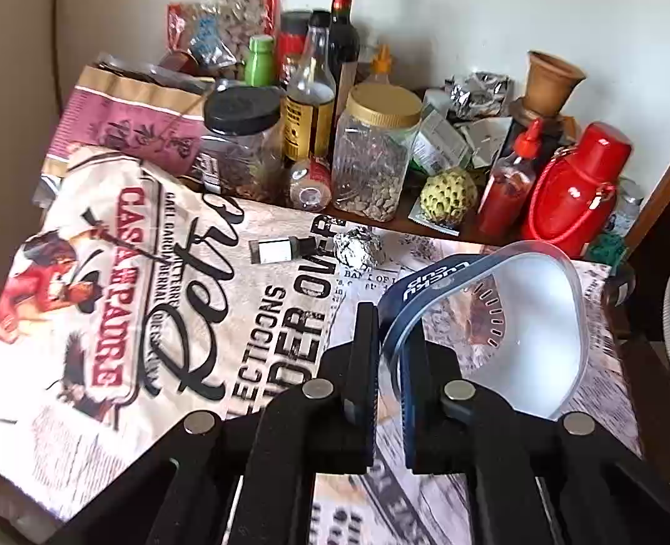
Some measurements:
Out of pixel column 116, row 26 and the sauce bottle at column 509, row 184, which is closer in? Of pixel column 116, row 26 and the sauce bottle at column 509, row 184, the one in front from the camera's view is the sauce bottle at column 509, row 184.
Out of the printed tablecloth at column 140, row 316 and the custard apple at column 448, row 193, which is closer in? Of the printed tablecloth at column 140, row 316 and the custard apple at column 448, row 193, the one in front from the camera's view is the printed tablecloth.
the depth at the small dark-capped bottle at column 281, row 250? Measured from the camera, the small dark-capped bottle at column 281, row 250 is 43.1 centimeters away.
